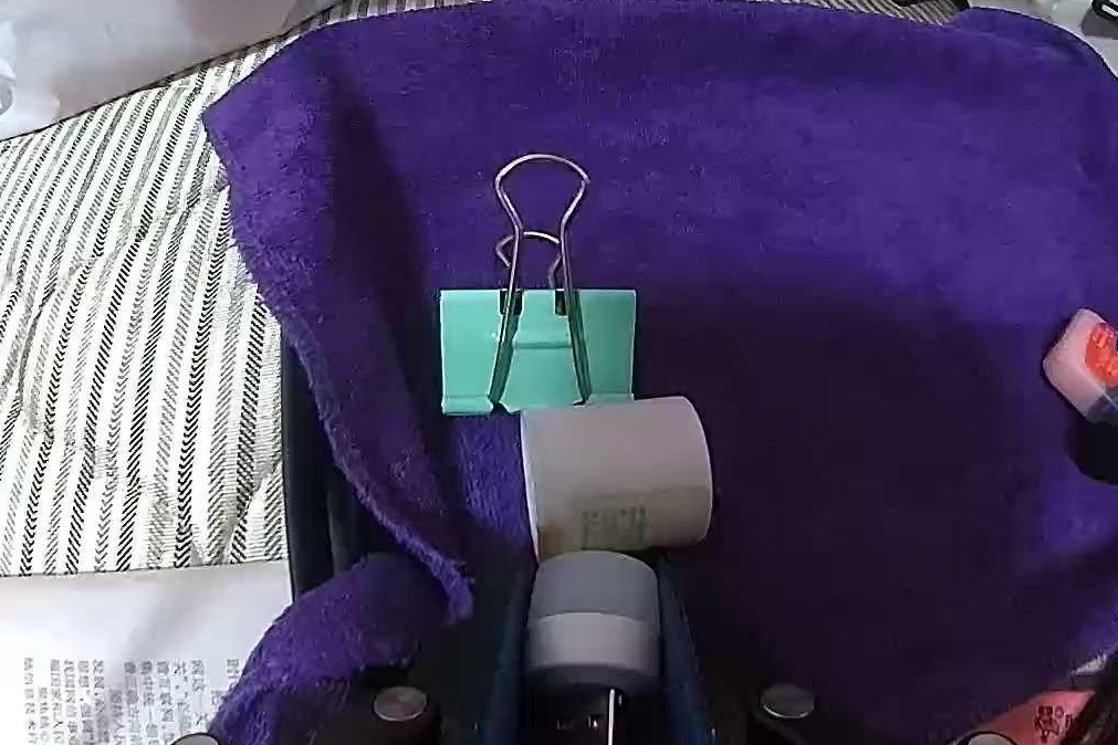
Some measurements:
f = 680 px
Question: how far between the teal binder clip near (516, 348) and the white tape roll near (614, 473)
Round it.
Answer: roughly 4 centimetres

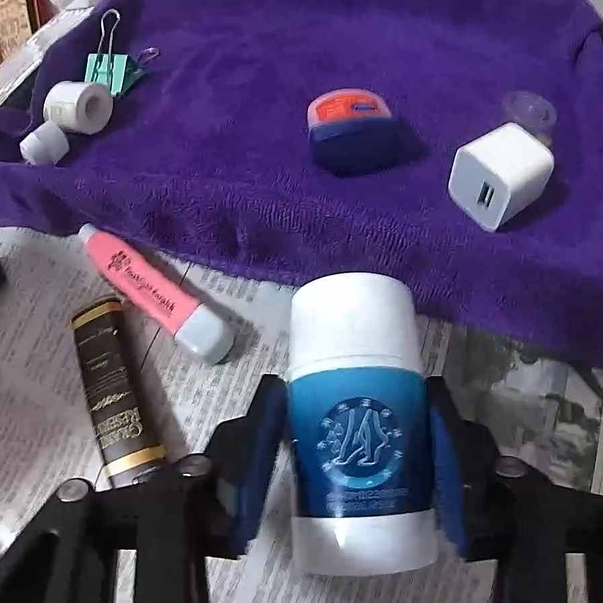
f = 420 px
Question: how far between the small white cap near (350, 321) and the pink tube near (196, 327)
Round it.
Answer: roughly 5 centimetres

